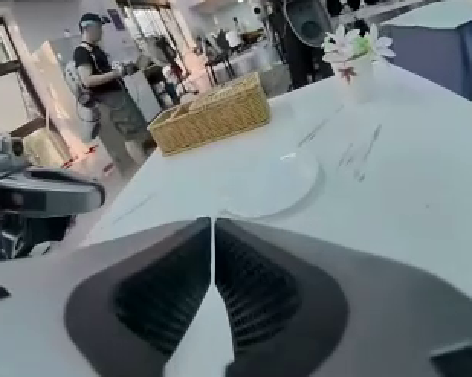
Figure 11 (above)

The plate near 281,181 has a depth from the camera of 35.1cm.
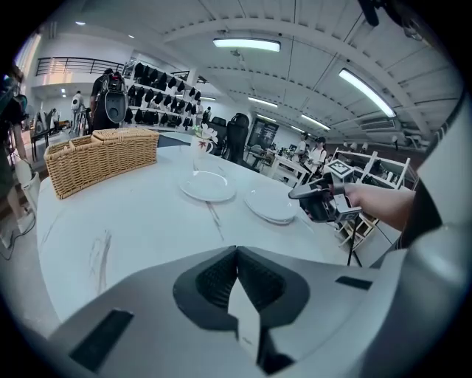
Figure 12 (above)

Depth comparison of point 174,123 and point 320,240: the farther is point 174,123.
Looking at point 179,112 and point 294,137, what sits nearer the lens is point 179,112.
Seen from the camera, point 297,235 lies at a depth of 23.4cm.
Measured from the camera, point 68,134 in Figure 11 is 250.0cm away.
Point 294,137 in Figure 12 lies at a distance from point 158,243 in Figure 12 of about 561.3cm.
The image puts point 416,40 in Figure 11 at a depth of 95.4cm.
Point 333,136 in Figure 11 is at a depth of 37.6cm.
